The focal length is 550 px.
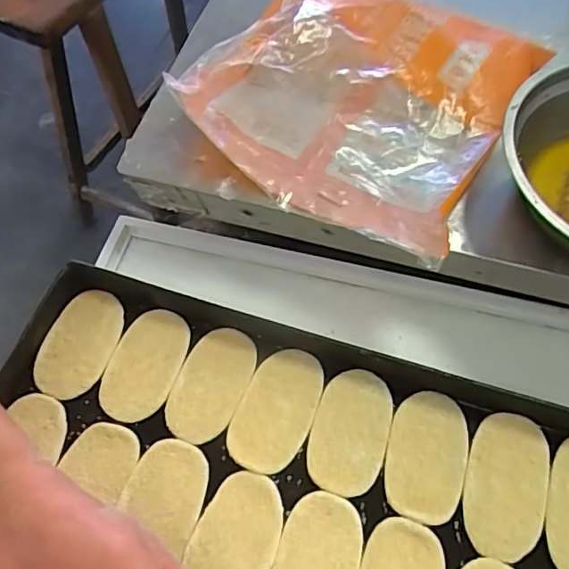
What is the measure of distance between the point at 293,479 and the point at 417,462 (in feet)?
0.329

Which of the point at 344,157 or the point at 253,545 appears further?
the point at 344,157

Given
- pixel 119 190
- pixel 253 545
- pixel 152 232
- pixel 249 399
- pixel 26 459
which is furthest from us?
pixel 119 190

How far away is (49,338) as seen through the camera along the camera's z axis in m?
0.492

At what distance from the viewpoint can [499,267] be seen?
465mm

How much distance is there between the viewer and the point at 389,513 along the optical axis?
42.8cm

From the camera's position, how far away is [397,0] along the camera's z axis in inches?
21.49

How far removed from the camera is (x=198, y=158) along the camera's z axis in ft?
1.636

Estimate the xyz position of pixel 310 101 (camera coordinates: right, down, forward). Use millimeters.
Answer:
(23, -160, 483)

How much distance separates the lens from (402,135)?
486 mm

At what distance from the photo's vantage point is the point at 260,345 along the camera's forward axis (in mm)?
491

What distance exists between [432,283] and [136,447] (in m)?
0.307

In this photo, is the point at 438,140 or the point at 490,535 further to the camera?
the point at 438,140

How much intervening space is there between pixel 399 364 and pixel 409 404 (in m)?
0.037

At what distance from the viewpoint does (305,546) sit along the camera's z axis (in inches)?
16.22

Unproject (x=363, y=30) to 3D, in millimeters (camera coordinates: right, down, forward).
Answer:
(72, -232, 506)

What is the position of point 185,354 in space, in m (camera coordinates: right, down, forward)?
(-0.087, 0.062, 0.487)

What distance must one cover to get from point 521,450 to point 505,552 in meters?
0.077

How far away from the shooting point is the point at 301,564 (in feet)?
1.333

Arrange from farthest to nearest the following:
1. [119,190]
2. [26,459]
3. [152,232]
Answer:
[119,190], [152,232], [26,459]

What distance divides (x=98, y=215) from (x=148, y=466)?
3.975ft

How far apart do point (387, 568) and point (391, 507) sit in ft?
0.139
